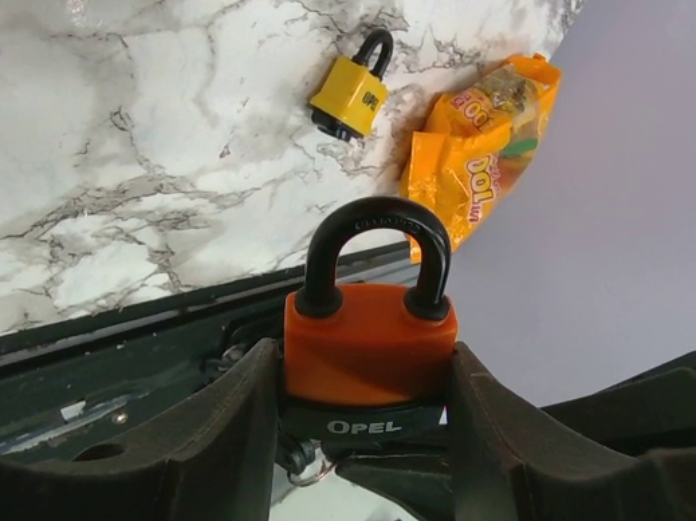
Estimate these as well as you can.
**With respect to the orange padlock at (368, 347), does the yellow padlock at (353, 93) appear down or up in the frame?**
up

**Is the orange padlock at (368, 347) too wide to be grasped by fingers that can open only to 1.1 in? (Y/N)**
Y.

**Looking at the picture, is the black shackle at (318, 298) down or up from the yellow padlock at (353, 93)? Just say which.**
down

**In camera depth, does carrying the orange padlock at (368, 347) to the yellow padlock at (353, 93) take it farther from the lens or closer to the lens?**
farther

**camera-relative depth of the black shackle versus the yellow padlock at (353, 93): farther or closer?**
closer

